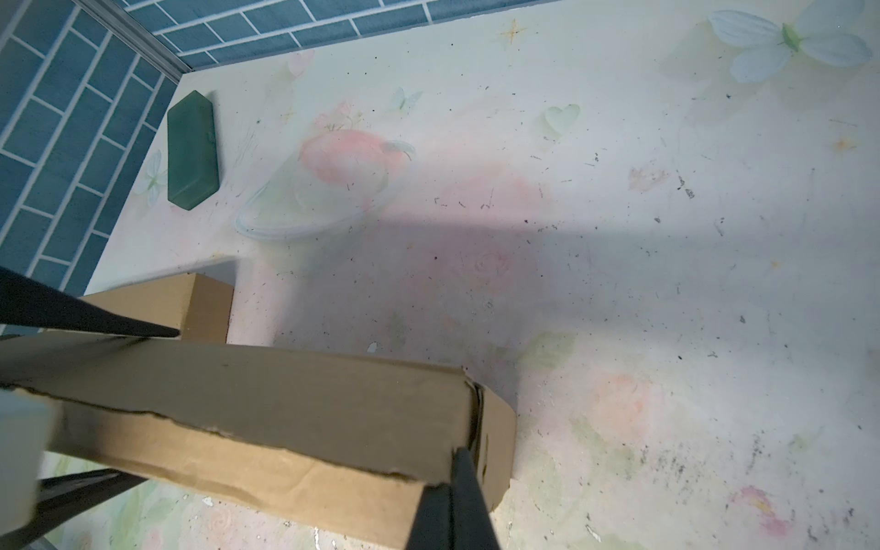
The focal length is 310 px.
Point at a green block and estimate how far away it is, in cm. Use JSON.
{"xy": [194, 173], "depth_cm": 45.4}
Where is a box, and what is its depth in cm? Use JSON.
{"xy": [188, 302], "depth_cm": 34.6}
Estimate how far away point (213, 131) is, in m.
0.511
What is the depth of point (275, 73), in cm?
50.5
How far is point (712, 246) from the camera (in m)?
0.246
